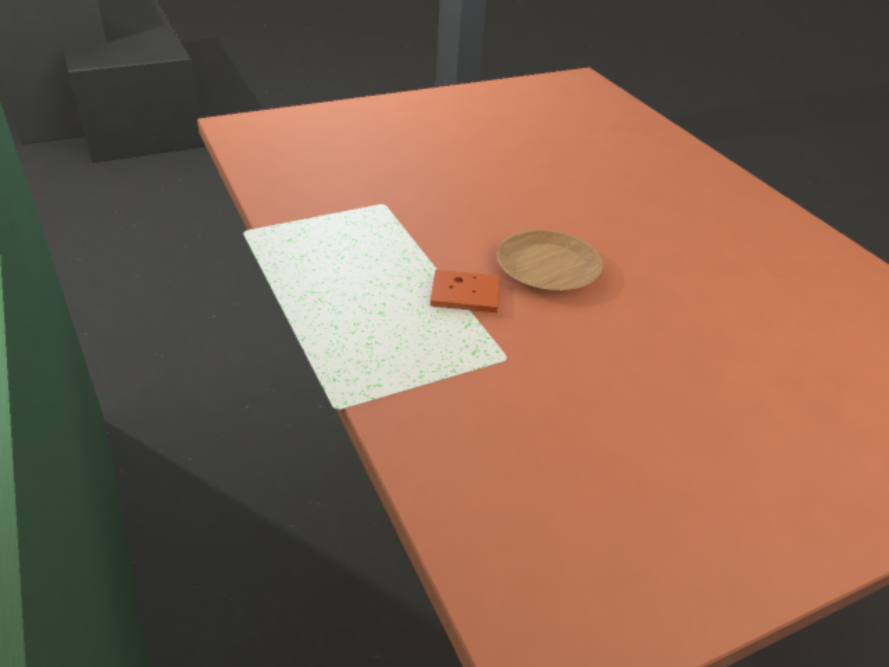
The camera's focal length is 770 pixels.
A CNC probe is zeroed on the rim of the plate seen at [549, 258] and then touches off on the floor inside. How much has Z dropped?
0.012 meters.
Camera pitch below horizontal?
40°.
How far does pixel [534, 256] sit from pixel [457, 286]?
0.143 meters.
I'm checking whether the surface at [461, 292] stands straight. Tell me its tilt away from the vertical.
90°.
